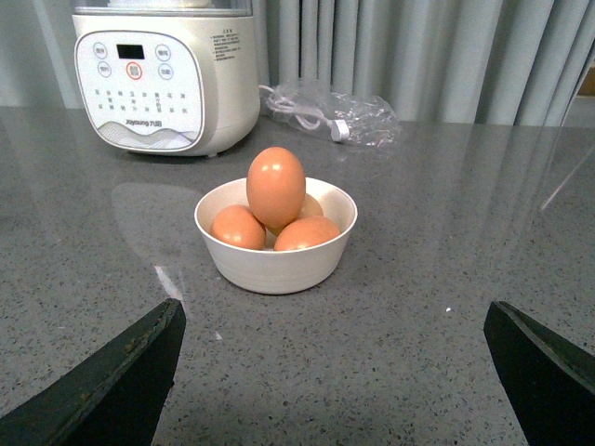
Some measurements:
- How much do the fingers need to go left or right to get in line with the egg at (236, 227)?
- Left 5.2 centimeters
- Left/right offset of the bowl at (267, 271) with respect to the end effector?
- Left 2.8 centimeters
- Given the gripper's current pointing direction, how far ahead of the fingertips is the bowl?
- 11.7 centimeters
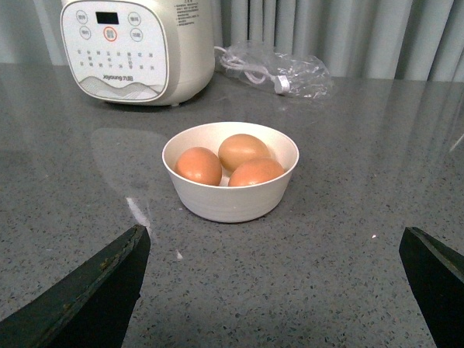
- How much do the fingers need to go left or right to get in line with the bowl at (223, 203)?
- Left 2.4 centimeters
- Left/right offset of the egg at (198, 165) with respect to the end effector?
- Left 4.8 centimeters
- Given the gripper's current pointing direction, how far ahead of the fingertips is the egg at (198, 165)?
- 15.2 centimeters
